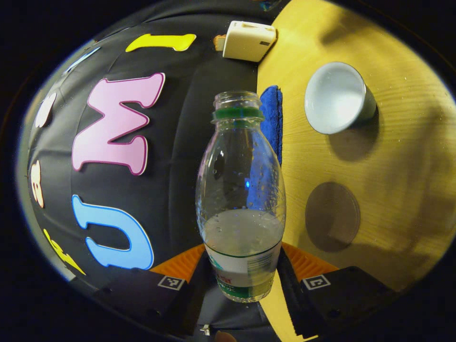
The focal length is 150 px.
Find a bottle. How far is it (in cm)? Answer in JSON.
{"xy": [241, 200], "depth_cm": 8.3}
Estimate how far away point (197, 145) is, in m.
0.434
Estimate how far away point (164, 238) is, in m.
0.410
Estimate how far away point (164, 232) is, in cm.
40.9
